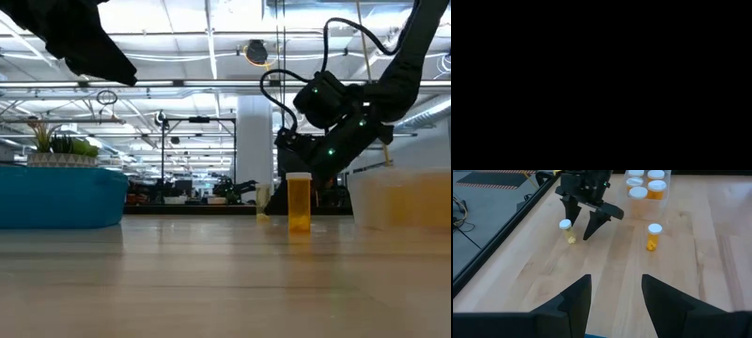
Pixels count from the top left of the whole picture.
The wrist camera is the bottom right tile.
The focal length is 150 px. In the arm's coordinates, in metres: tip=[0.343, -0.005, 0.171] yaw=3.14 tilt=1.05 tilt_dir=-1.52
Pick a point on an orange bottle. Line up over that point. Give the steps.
Orange bottle: pixel (653, 236)
Going straight down, the gripper lands at: (620, 336)
Gap right in the picture ≈ 0.080 m
Gap up in the picture ≈ 0.170 m
Picture right, in the arm's axes = (cos(yaw), sin(yaw)) = (cos(3.14), sin(3.14)) = (-1.000, 0.002)
Picture up, in the arm's axes = (-sin(yaw), cos(yaw)) = (-0.002, -1.000)
Move = gap right × picture right + gap up × picture up = 0.080 × (-1.000, 0.002) + 0.170 × (-0.002, -1.000) = (-0.080, -0.170) m
New position = tip + move = (0.343, -0.005) + (-0.080, -0.170) = (0.263, -0.175) m
Length of the move = √((-0.080)² + (-0.170)²) = 0.188 m
Lined up before the move (within 0.02 m)? 0.188 ≥ 0.02, so no
